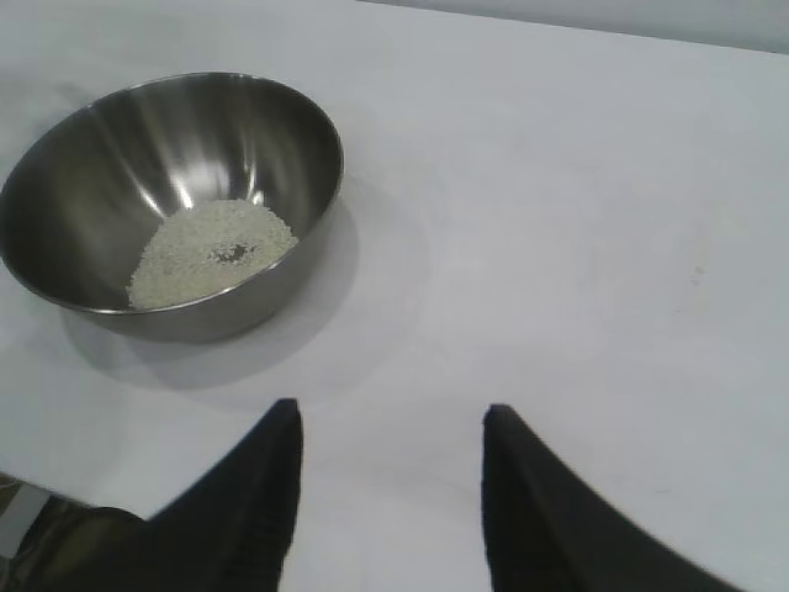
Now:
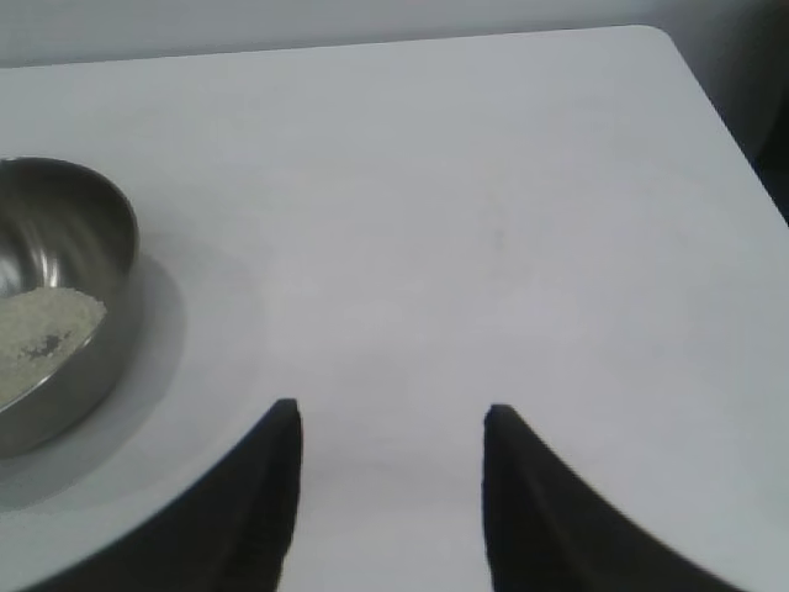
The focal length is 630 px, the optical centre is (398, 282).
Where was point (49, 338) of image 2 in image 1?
[238, 247]
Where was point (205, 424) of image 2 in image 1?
[349, 371]
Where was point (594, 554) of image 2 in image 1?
on the gripper
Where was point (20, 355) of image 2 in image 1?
[210, 255]
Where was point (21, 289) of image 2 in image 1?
[227, 196]
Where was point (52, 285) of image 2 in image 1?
[254, 201]
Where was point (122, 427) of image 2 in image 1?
[278, 347]
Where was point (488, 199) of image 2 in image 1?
[696, 233]
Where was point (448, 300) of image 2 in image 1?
[620, 327]
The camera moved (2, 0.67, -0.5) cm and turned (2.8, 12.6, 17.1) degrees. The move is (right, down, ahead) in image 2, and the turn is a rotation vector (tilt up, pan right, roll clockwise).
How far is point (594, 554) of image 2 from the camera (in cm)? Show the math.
Match in image 1: it moves with the camera, so can't triangulate
Depth ≈ 7.4 cm
